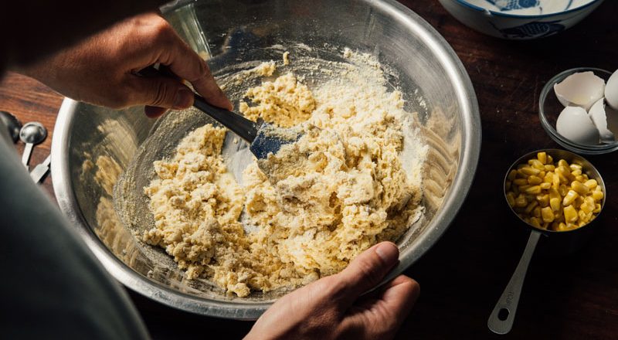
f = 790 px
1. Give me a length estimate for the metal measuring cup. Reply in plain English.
Roughly 14.7 centimetres at its longest.
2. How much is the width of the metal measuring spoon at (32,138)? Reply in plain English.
About 2.1 centimetres across.
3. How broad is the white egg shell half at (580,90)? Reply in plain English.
4.2 centimetres
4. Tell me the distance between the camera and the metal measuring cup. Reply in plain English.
The metal measuring cup sits about 58.9 centimetres away.
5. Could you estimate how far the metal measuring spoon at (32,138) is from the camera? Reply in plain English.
70.3 centimetres, roughly.
